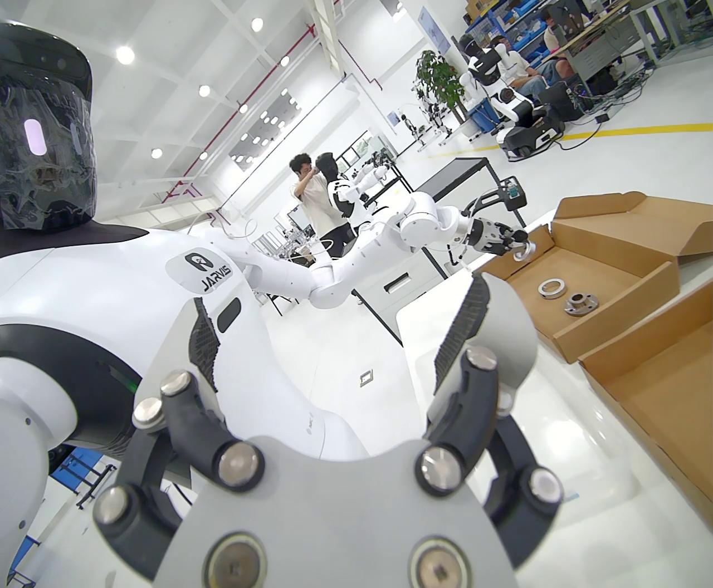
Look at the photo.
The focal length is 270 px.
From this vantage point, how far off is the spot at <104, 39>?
2.63 metres.
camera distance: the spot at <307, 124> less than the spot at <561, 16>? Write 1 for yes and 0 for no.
0
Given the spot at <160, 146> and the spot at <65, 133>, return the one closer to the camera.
The spot at <65, 133>.
